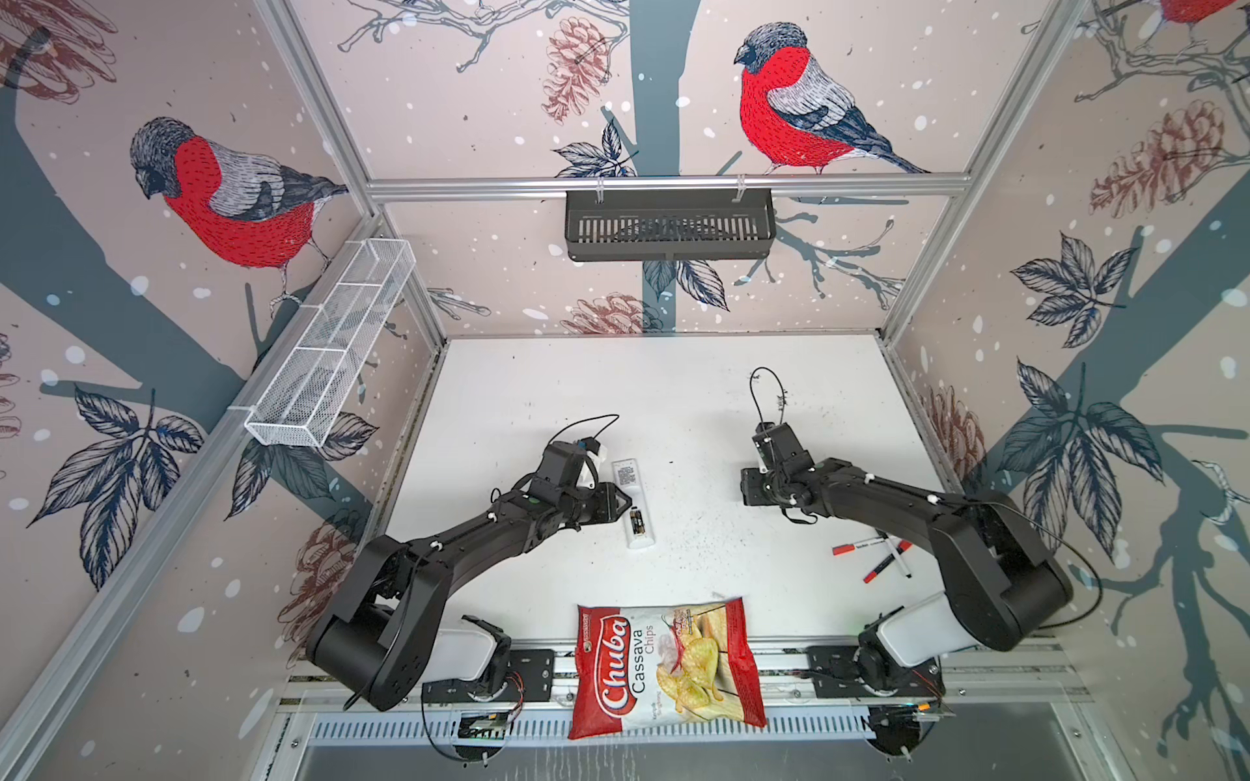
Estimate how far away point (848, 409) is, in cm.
109.1
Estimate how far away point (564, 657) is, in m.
0.778
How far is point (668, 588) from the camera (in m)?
0.837
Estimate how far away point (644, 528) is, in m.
0.890
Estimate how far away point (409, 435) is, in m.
1.124
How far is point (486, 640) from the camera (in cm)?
63.2
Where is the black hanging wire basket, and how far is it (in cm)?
(676, 224), 109.3 cm
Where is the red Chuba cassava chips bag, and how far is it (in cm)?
(640, 668), 71.1 cm
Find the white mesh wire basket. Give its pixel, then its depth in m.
(295, 408), 0.719 m
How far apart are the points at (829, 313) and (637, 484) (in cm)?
68.3
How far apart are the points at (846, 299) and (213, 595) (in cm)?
133.6
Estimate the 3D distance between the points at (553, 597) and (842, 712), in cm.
48.9
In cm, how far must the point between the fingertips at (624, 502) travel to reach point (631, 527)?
4.9
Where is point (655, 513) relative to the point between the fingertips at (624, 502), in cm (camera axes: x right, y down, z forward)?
5.9, 3.2, 4.3
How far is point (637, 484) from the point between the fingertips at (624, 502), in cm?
8.0
